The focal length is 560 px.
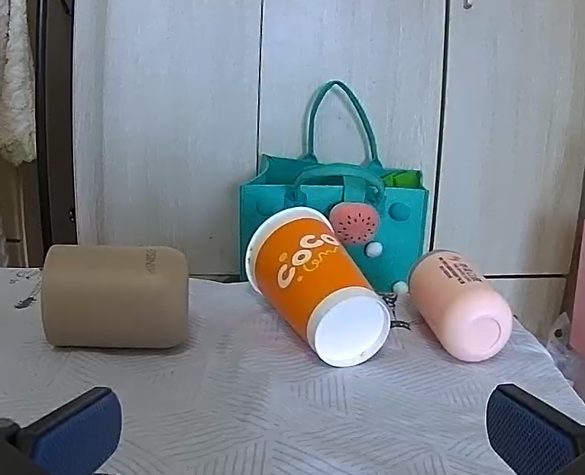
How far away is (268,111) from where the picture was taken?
101.3cm

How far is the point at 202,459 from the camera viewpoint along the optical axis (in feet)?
0.935

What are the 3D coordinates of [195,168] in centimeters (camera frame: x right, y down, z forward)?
(-17.6, -12.7, 102.7)

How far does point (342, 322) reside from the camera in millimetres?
383

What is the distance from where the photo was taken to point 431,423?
32.8 centimetres

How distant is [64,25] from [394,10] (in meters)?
0.736

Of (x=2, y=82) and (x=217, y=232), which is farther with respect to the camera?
(x=217, y=232)

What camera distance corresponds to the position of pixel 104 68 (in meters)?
0.965

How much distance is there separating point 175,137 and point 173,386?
2.384 ft

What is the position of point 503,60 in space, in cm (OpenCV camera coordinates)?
(41.1, -35.0, 102.6)

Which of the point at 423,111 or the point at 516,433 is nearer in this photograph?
the point at 516,433

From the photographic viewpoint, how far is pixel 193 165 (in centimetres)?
102.6

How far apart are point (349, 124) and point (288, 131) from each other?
0.367ft

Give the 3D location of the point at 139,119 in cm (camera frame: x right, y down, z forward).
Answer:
(-27.8, -21.6, 99.6)

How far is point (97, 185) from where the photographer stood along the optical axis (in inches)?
40.07

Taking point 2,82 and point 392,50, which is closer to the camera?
point 2,82

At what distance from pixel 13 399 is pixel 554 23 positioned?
1130mm

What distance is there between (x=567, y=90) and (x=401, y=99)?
0.367 m

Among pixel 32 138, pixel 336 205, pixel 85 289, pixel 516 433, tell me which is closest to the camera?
pixel 516 433

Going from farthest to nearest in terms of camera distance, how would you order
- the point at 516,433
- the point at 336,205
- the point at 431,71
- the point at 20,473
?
the point at 431,71
the point at 336,205
the point at 516,433
the point at 20,473

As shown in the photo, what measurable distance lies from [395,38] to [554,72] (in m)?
0.346

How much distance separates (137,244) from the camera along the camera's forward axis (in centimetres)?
105.3

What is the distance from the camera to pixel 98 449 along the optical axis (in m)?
0.107
